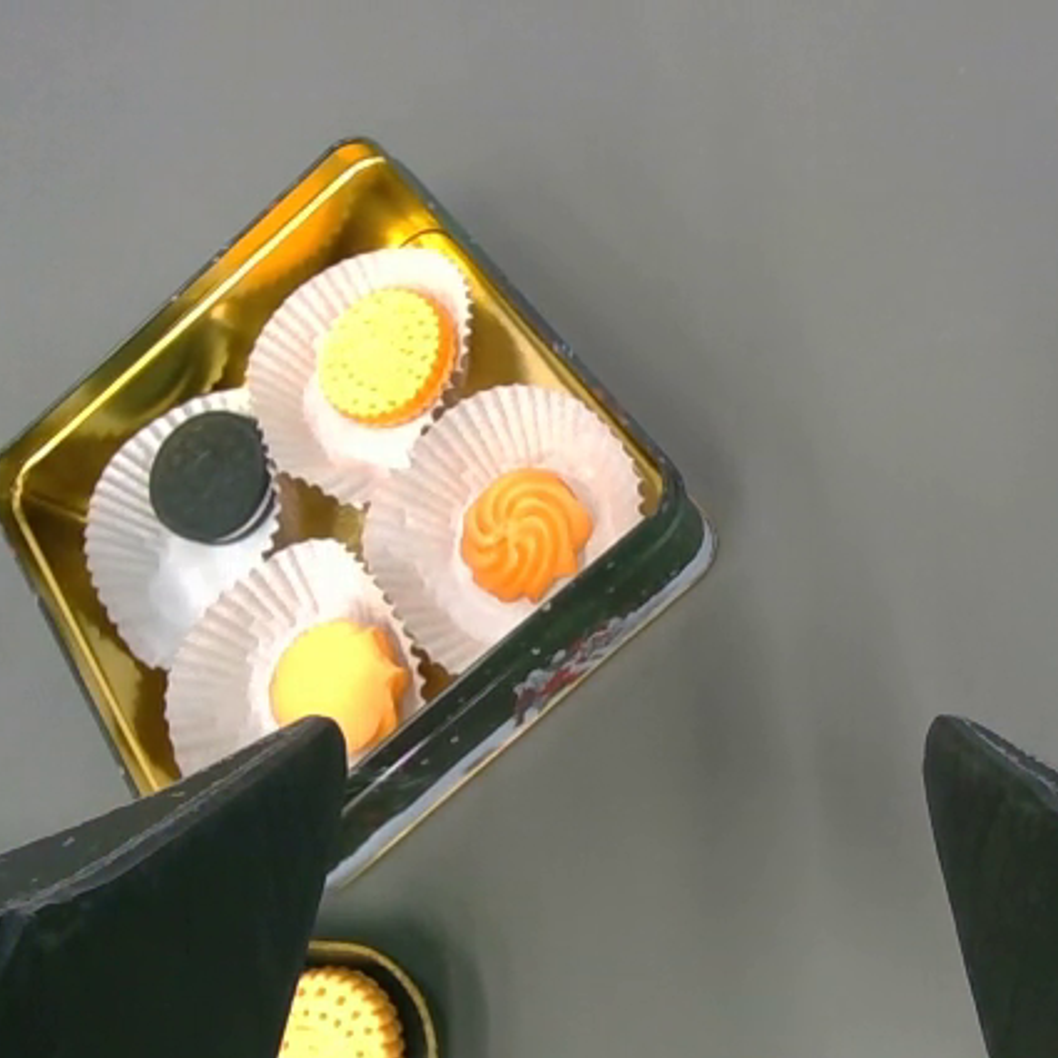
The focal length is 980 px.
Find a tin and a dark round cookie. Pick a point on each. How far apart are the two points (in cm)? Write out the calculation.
Tin: at (586, 626), depth ≈ 26.9 cm
Dark round cookie: at (212, 481), depth ≈ 33.3 cm
Difference across the image ≈ 14.1 cm
Depth difference = 33.3 − 26.9 = 6.4 cm
Total distance = √(difference across the image² + depth difference²) = √(14.1² + 6.4²) = 15.5 cm
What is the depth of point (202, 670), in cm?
29.9
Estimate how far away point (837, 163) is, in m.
0.32
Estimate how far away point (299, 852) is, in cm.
12.9
